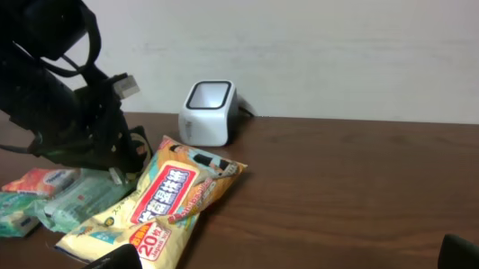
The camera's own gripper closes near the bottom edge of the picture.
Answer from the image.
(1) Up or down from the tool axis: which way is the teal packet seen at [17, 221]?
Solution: down
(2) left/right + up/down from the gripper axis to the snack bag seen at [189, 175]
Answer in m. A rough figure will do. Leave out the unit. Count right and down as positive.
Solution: (-0.11, 0.09)
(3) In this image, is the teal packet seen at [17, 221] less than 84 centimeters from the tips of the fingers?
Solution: Yes
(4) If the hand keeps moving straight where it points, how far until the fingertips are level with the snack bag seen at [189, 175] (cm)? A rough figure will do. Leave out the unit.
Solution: 23
